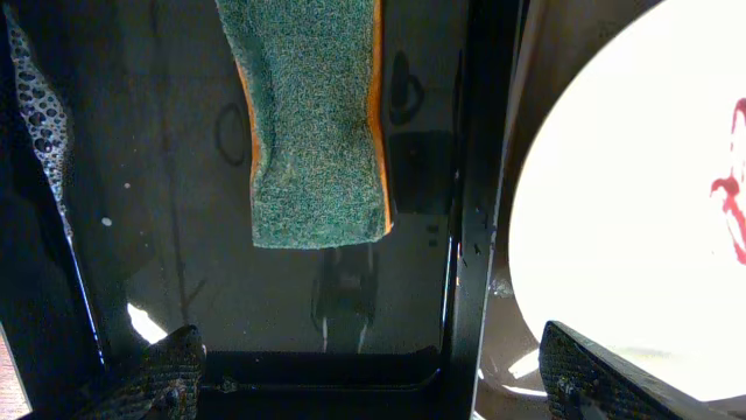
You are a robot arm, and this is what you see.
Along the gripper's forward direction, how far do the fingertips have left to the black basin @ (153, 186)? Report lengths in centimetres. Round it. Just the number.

8

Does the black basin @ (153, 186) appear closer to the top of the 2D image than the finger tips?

yes

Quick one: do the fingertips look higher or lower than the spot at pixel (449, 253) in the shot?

lower

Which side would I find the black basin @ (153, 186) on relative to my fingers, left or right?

left

